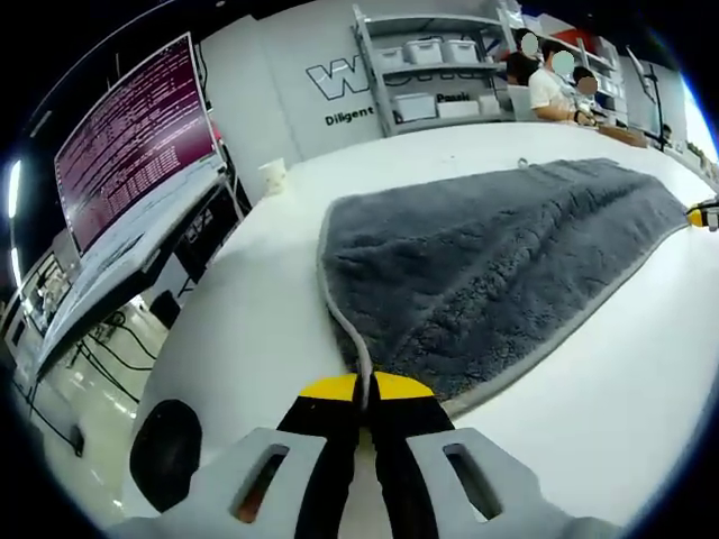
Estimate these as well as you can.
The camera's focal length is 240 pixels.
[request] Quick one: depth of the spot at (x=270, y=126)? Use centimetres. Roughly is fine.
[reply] About 202 cm.
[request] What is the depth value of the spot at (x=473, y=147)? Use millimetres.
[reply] About 510 mm.
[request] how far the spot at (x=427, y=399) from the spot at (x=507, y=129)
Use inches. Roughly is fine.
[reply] About 41 in.
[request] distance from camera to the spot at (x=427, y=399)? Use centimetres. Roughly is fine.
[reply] About 8 cm.
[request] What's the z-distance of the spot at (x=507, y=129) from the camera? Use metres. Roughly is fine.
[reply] About 0.72 m.
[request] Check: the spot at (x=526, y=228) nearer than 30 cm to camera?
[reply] Yes.
